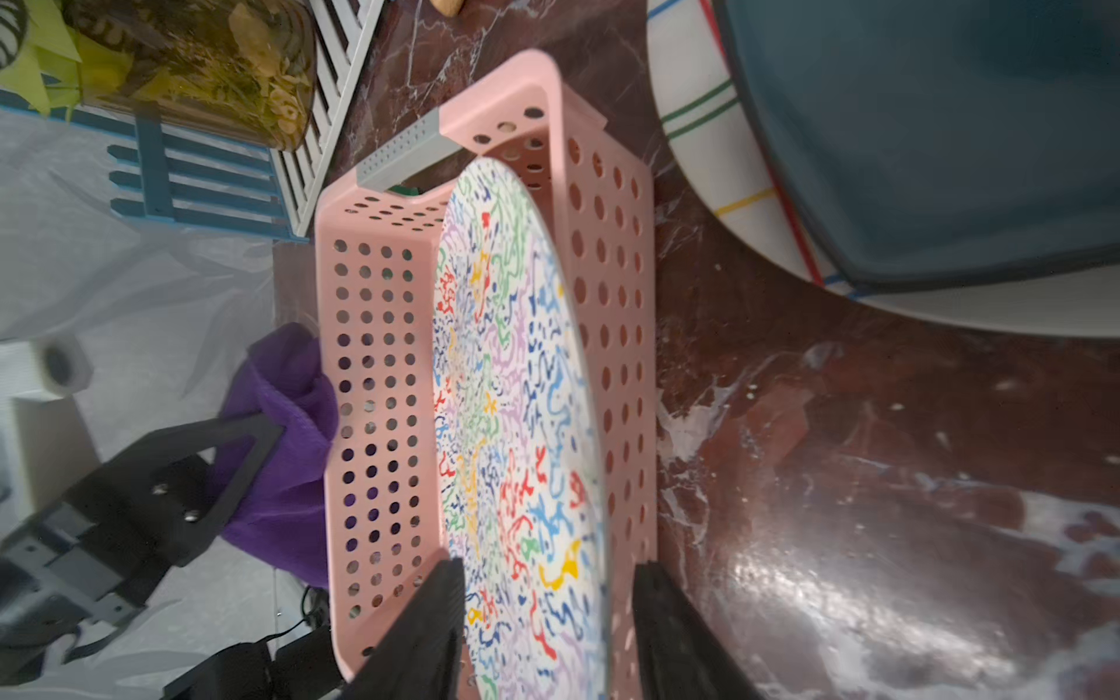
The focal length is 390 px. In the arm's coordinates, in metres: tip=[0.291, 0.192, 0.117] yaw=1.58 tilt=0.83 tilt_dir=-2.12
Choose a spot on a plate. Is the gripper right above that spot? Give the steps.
Plate: pixel (522, 475)
Spot straight below the gripper: (585, 553)
Error right in the picture ≈ -0.045 m
Error up in the picture ≈ 0.003 m
Picture right, in the arm's axes = (cos(yaw), sin(yaw)) = (cos(1.58), sin(1.58)) = (-0.009, 1.000)
Picture up, in the arm's axes = (-sin(yaw), cos(yaw)) = (-1.000, -0.009)
Move = error right · picture right + error up · picture up = -0.045 · (-0.009, 1.000) + 0.003 · (-1.000, -0.009) = (-0.003, -0.045) m
Goal = tip + move = (0.291, 0.192) + (-0.003, -0.045) = (0.288, 0.147) m
Distance to move = √((-0.003)² + (-0.045)²) = 0.045 m
Lined up (within 0.02 m)? 0.045 ≥ 0.02, so no
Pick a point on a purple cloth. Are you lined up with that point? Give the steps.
Purple cloth: pixel (277, 526)
Spot straight below the gripper: (585, 553)
Error right in the picture ≈ -0.246 m
Error up in the picture ≈ -0.071 m, after correcting for the viewing angle (in raw pixels, the point is above the landing spot)
Picture right, in the arm's axes = (cos(yaw), sin(yaw)) = (cos(1.58), sin(1.58)) = (-0.009, 1.000)
Picture up, in the arm's axes = (-sin(yaw), cos(yaw)) = (-1.000, -0.009)
Move = error right · picture right + error up · picture up = -0.246 · (-0.009, 1.000) + (-0.071) · (-1.000, -0.009) = (0.073, -0.245) m
Goal = tip + move = (0.291, 0.192) + (0.073, -0.245) = (0.364, -0.053) m
Distance to move = √(0.073² + (-0.245)²) = 0.256 m
Lined up (within 0.02 m)? 0.256 ≥ 0.02, so no
